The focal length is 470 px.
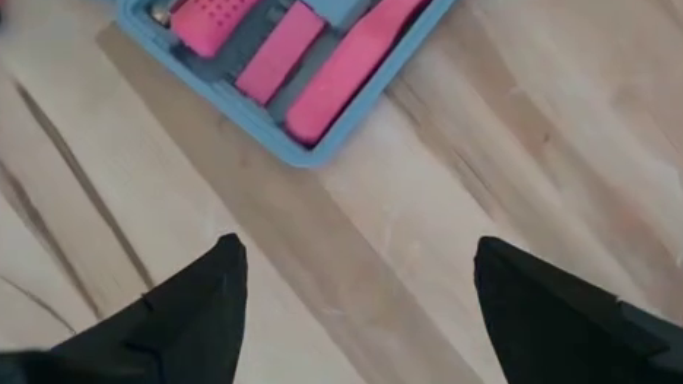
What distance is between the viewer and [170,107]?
238mm

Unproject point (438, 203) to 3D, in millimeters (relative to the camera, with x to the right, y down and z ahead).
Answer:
(47, 6, 233)

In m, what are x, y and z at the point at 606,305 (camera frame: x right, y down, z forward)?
(0.042, 0.018, 0.076)

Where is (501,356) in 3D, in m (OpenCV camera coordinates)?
(0.032, 0.034, 0.097)

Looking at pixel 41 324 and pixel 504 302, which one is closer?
pixel 504 302

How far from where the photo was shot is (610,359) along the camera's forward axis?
6.7 cm

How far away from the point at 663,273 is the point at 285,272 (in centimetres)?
18.3

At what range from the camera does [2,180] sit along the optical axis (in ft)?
0.787

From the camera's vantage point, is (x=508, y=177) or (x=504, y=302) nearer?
(x=504, y=302)

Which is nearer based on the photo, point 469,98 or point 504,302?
point 504,302

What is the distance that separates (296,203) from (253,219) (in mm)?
23

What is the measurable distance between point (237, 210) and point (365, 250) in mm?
67

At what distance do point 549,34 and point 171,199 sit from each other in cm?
20.5

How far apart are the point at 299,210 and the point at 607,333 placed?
0.178m

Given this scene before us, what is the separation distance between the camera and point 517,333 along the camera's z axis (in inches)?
3.57

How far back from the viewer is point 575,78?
23.2 centimetres

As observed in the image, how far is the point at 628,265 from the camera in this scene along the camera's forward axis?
0.230 metres

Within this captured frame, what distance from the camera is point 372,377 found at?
0.234 m

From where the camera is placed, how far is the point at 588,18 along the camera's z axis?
0.232 m

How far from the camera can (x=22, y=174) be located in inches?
9.44
